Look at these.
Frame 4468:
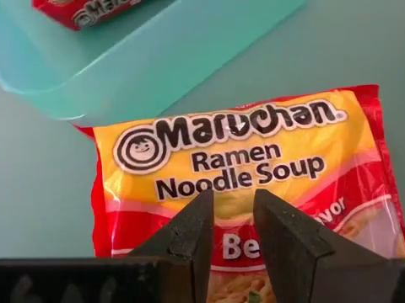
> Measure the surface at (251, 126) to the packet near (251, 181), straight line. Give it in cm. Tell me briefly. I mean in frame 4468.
Close to 2.2 cm.
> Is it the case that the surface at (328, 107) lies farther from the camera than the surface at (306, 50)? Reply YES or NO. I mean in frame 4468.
NO
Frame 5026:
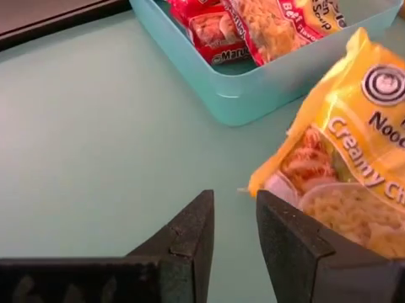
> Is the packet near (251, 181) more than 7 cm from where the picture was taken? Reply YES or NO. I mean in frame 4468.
YES
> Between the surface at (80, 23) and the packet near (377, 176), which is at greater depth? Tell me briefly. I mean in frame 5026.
The more distant is the surface at (80, 23).
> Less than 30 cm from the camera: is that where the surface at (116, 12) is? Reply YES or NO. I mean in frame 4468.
YES
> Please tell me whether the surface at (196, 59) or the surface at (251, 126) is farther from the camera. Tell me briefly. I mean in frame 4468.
Farther: the surface at (196, 59)
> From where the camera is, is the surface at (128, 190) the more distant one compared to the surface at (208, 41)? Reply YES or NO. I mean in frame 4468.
NO
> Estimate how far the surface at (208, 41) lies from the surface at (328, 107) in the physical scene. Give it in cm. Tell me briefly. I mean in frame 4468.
They're about 6.7 cm apart.
